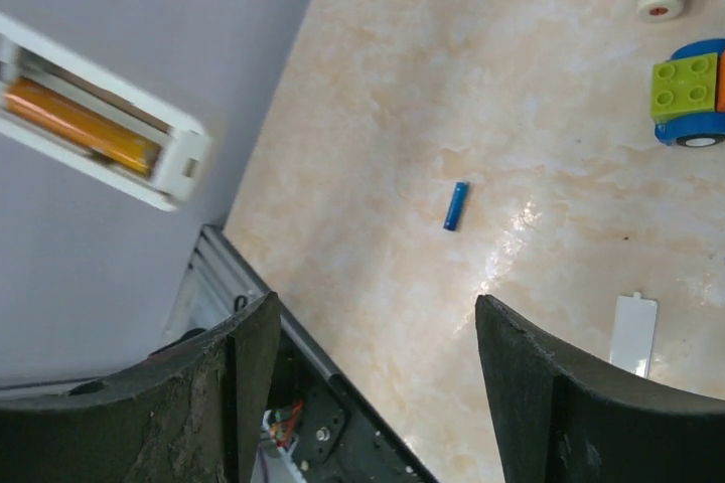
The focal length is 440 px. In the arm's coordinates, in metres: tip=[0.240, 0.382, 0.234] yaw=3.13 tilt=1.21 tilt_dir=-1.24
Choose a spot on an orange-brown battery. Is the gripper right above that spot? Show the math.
Orange-brown battery: at (78, 116)
Going straight down, the gripper lands at: (580, 322)
Gap right in the image ≈ -0.044 m
Gap up in the image ≈ 0.050 m
Image right, in the arm's axes = (cos(yaw), sin(yaw)) = (cos(3.13), sin(3.13)) = (-1.000, 0.012)
Image up, in the arm's axes = (-sin(yaw), cos(yaw)) = (-0.012, -1.000)
Move = gap right * image right + gap up * image up = -0.044 * (-1.000, 0.012) + 0.050 * (-0.012, -1.000) = (0.043, -0.051) m
New position = tip + move = (0.240, 0.382) + (0.043, -0.051) = (0.283, 0.331) m
Distance to move = sqrt(0.043^2 + (-0.051)^2) = 0.067 m
Lined up (within 0.02 m)? 0.067 >= 0.02, so no
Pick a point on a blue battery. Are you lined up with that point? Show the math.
Blue battery: at (455, 206)
Going straight down, the gripper lands at: (580, 322)
Gap right in the image ≈ -0.094 m
Gap up in the image ≈ 0.101 m
Image right, in the arm's axes = (cos(yaw), sin(yaw)) = (cos(3.13), sin(3.13)) = (-1.000, 0.012)
Image up, in the arm's axes = (-sin(yaw), cos(yaw)) = (-0.012, -1.000)
Move = gap right * image right + gap up * image up = -0.094 * (-1.000, 0.012) + 0.101 * (-0.012, -1.000) = (0.093, -0.102) m
New position = tip + move = (0.240, 0.382) + (0.093, -0.102) = (0.333, 0.280) m
Distance to move = sqrt(0.093^2 + (-0.102)^2) = 0.138 m
Lined up (within 0.02 m)? 0.138 >= 0.02, so no
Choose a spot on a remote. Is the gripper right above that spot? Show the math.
Remote: at (168, 161)
Going straight down, the gripper lands at: (580, 322)
Gap right in the image ≈ -0.030 m
Gap up in the image ≈ 0.040 m
Image right, in the arm's axes = (cos(yaw), sin(yaw)) = (cos(3.13), sin(3.13)) = (-1.000, 0.012)
Image up, in the arm's axes = (-sin(yaw), cos(yaw)) = (-0.012, -1.000)
Move = gap right * image right + gap up * image up = -0.030 * (-1.000, 0.012) + 0.040 * (-0.012, -1.000) = (0.030, -0.040) m
New position = tip + move = (0.240, 0.382) + (0.030, -0.040) = (0.270, 0.342) m
Distance to move = sqrt(0.030^2 + (-0.040)^2) = 0.050 m
Lined up (within 0.02 m)? 0.050 >= 0.02, so no
